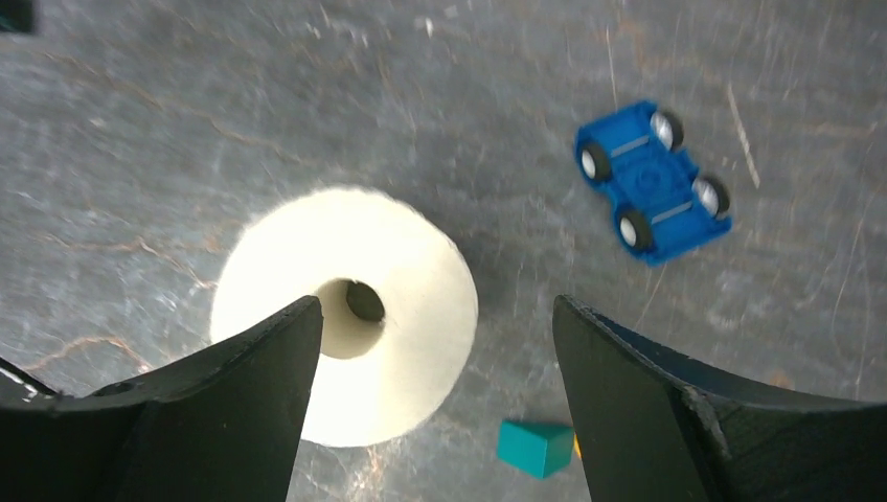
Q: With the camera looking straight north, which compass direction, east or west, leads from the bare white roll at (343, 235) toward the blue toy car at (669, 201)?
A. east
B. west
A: A
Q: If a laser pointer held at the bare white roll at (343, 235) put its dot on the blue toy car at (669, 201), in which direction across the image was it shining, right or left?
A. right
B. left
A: A
